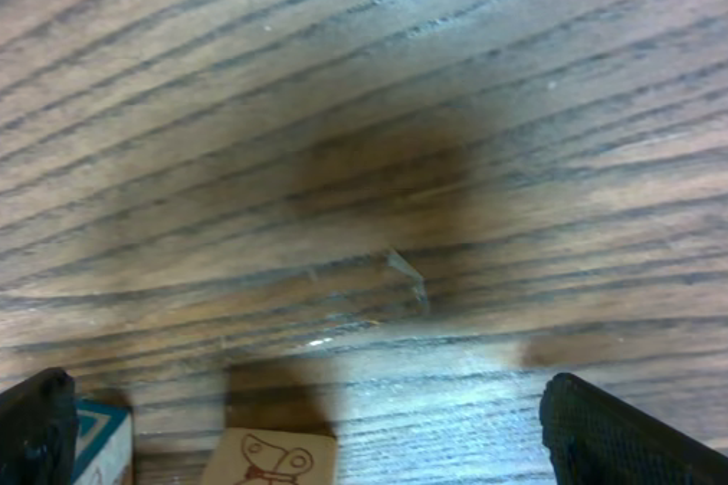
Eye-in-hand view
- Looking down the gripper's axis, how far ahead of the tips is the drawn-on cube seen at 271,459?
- 0.2 inches.
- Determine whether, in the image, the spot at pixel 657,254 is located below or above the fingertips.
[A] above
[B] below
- [A]
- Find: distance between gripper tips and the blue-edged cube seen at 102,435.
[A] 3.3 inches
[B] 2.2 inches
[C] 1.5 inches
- [B]
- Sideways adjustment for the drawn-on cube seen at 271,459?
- 0.4 inches left.
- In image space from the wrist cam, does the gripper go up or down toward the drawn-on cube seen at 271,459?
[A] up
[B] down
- [B]
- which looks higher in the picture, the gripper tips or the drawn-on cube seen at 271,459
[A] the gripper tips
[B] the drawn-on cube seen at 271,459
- [A]
